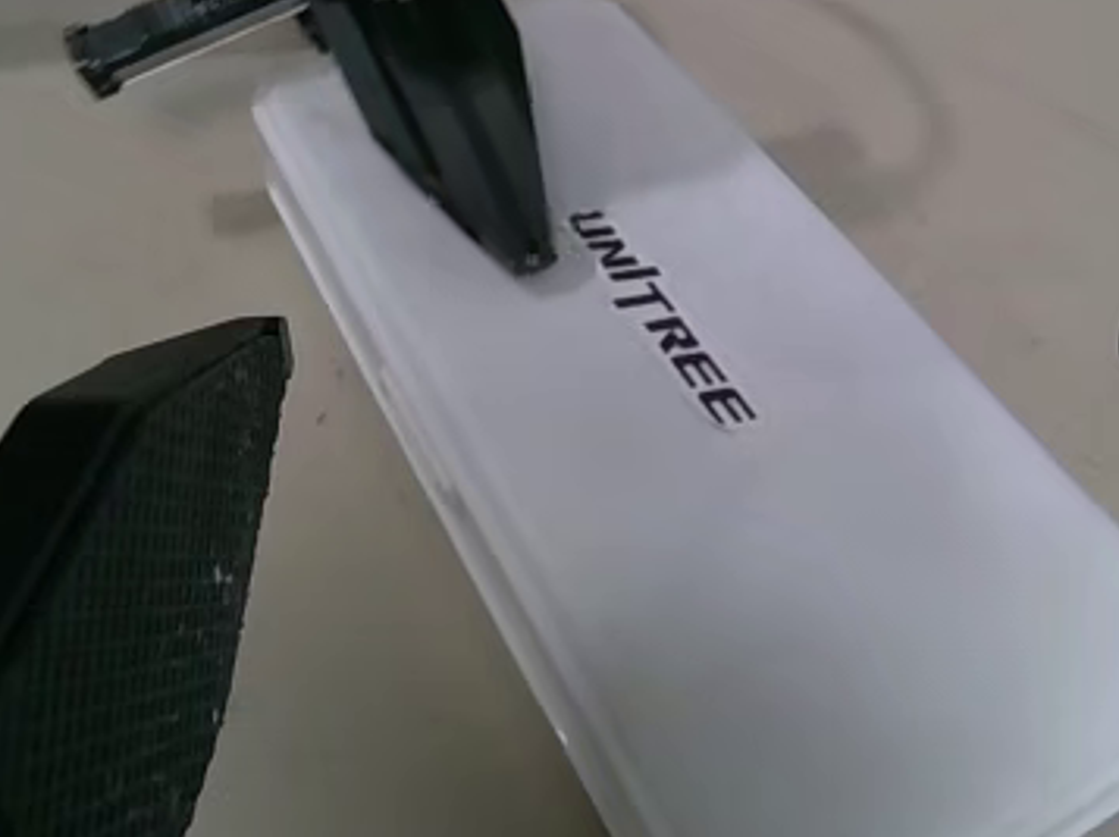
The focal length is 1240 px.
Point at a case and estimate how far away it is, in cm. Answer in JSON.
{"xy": [851, 666], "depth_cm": 17.5}
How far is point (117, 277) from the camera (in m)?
0.249
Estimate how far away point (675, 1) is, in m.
0.327
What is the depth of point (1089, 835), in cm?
17.5
